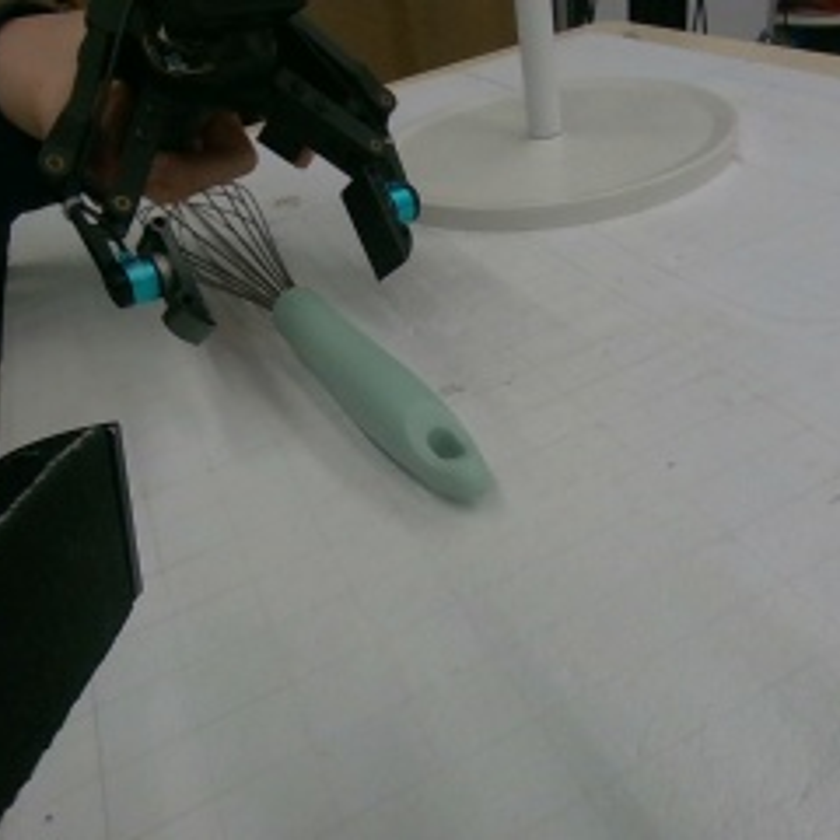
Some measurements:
Q1. please estimate depth for the pale green plastic handle at pixel [400, 411]
Roughly is fine.
A1. Roughly 23 centimetres.

Q2. Any idea how far the whisk at pixel [215, 232] is from the pale green plastic handle at pixel [400, 411]? Roughly is fine.
A2. Roughly 25 centimetres.

